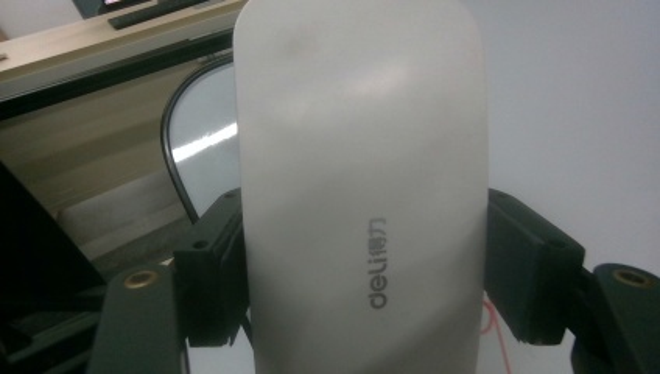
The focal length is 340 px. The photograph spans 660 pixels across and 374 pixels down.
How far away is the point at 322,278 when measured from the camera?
0.080 m

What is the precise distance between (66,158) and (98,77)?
1.930ft

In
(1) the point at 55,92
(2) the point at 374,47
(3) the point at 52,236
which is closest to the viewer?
(2) the point at 374,47

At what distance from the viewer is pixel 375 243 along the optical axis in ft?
0.262

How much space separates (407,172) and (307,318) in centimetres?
4.3

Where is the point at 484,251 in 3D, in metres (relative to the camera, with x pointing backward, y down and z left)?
(-0.087, 0.017, -0.040)

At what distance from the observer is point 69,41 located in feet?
3.803

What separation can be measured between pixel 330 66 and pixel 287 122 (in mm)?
16

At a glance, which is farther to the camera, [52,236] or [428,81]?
[52,236]

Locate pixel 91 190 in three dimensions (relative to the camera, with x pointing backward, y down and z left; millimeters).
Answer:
(-1306, 14, 932)

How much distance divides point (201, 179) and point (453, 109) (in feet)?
0.335

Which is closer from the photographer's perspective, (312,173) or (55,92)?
(312,173)

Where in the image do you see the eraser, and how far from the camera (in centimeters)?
(358, 187), 7.8 centimeters

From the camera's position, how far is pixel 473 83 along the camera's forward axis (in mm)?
79

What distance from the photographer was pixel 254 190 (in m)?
0.078

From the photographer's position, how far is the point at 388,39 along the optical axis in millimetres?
76

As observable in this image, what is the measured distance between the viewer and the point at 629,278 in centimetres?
6.3

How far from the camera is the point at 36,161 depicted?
1.167 meters
